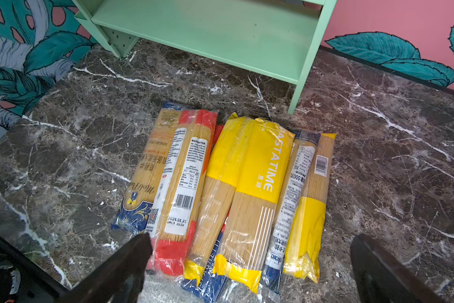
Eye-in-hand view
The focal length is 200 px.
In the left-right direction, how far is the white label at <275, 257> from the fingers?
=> right 1.7 in
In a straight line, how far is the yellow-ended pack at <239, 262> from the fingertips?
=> approx. 10.1 in
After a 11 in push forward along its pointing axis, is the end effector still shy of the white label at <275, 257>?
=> no
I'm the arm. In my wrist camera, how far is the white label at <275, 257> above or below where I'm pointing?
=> down 9.2 in
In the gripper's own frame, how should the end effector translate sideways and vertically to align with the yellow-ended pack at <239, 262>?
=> left 0.5 in, then down 8.8 in
